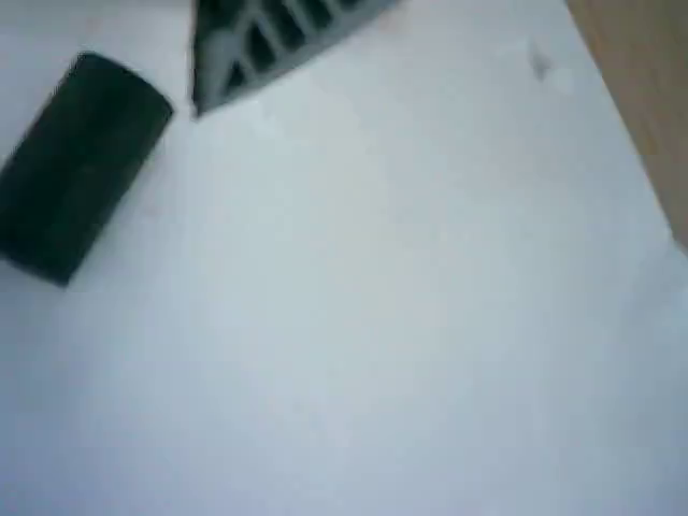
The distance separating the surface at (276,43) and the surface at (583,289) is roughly 0.17 m.
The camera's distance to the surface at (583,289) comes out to 0.20 m.
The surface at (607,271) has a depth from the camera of 0.20 m.
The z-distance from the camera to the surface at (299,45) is 0.07 m.
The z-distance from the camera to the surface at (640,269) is 0.20 m.
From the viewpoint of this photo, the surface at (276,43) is 0.07 m away.
